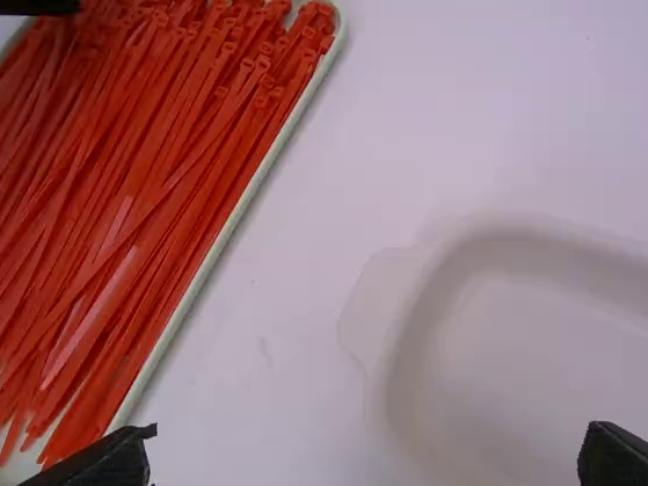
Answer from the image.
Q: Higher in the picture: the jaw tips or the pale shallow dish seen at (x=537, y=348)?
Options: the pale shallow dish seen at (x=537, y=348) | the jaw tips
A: the pale shallow dish seen at (x=537, y=348)
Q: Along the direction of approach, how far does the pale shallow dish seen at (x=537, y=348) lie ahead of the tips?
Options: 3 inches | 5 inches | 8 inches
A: 5 inches
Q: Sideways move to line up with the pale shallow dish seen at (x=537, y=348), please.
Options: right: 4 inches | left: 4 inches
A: right: 4 inches
